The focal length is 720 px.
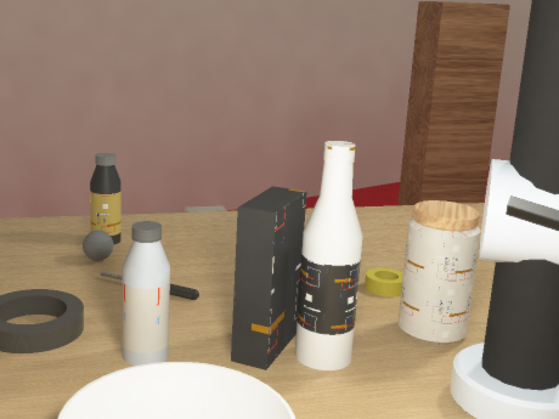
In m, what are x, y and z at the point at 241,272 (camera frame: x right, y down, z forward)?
(-0.039, 0.063, 0.724)

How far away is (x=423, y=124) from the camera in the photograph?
2014 mm

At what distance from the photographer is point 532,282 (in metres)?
0.65

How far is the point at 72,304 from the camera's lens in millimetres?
803

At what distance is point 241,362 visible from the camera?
750 millimetres

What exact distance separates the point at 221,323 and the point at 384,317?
199 mm

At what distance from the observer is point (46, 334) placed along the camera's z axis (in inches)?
29.17

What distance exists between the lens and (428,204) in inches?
32.61

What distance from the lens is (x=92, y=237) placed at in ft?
3.22

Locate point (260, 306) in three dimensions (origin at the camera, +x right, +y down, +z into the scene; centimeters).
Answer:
(-1.9, 9.7, 72.5)

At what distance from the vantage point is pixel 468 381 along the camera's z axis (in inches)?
27.00

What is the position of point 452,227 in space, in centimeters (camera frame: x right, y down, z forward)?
(18.3, 1.9, 78.5)

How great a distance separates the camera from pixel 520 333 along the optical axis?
26.16 inches
